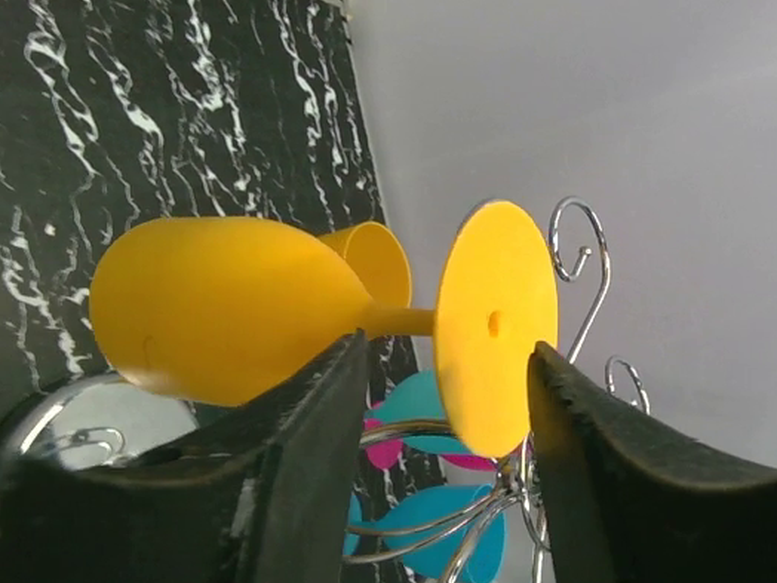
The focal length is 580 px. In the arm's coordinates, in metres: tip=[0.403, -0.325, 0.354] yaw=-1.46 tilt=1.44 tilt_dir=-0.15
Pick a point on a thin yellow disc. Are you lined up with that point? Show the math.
Thin yellow disc: pixel (497, 303)
Going straight down, the gripper lands at: (444, 347)
Offset right in the image ≈ 0.022 m
Offset up in the image ≈ 0.019 m
Image right, in the arm's axes = (cos(yaw), sin(yaw)) = (cos(-1.46), sin(-1.46)) = (0.111, -0.994)
Image up, in the arm's axes = (-sin(yaw), cos(yaw)) = (0.994, 0.111)
Move = offset right × image right + offset up × image up = 0.022 × (0.111, -0.994) + 0.019 × (0.994, 0.111) = (0.021, -0.020) m
New position = tip + move = (0.403, -0.325) + (0.021, -0.020) = (0.424, -0.345) m
Distance to move = √(0.021² + (-0.020)²) = 0.029 m
Lined up (within 0.02 m)? 0.029 ≥ 0.02, so no
